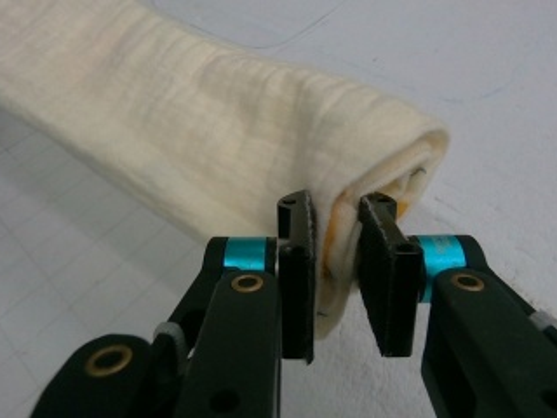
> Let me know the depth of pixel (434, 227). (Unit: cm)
~16.4 cm
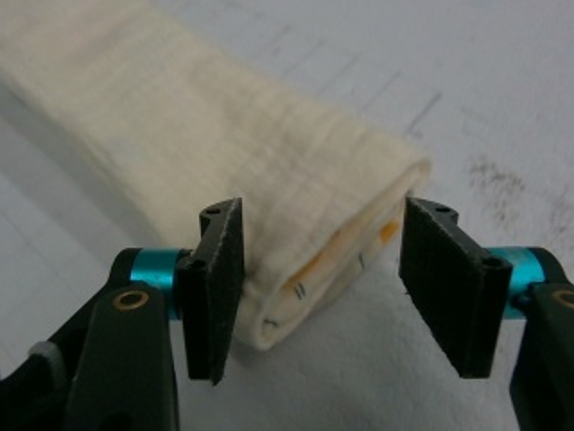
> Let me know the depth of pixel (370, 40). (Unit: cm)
~17.4 cm
